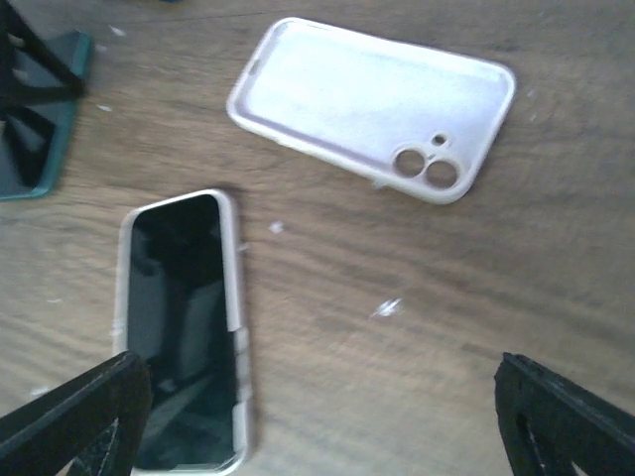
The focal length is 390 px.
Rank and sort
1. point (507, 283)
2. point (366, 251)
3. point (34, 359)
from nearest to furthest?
1. point (507, 283)
2. point (366, 251)
3. point (34, 359)

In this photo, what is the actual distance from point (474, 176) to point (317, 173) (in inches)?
3.29

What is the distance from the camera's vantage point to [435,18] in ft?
0.73

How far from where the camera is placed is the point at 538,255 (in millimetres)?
175

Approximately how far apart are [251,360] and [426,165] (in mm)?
138

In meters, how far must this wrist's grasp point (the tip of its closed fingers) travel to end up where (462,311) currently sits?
0.11

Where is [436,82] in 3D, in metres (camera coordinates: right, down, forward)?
(0.065, -0.084, 0.208)

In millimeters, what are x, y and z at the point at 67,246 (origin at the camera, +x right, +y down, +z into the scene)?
(-174, 6, 270)

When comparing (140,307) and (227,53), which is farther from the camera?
(227,53)

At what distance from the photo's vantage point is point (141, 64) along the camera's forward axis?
0.959 ft

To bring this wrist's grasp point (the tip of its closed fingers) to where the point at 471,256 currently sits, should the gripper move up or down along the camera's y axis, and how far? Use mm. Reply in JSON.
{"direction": "up", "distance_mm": 26}

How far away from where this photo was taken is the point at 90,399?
7.1 centimetres

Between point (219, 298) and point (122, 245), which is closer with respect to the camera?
point (219, 298)

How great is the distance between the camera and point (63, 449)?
0.06m

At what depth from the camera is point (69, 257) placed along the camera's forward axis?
267 mm

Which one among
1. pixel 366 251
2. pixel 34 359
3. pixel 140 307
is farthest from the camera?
pixel 34 359

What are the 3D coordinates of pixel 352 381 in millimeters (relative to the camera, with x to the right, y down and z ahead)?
(18, 70, 188)

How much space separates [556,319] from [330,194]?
123 mm

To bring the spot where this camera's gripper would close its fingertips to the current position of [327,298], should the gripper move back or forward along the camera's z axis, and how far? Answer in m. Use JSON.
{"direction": "forward", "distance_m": 0.106}

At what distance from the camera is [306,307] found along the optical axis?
0.670ft

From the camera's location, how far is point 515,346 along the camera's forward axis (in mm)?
169

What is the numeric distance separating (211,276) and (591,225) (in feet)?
0.61

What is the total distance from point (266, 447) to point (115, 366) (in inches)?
5.41

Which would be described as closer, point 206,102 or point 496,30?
point 496,30

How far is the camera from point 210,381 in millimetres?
198

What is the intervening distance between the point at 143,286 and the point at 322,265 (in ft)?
0.35

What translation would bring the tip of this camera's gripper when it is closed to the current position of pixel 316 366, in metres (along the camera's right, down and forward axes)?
(-0.001, 0.030, 0.100)
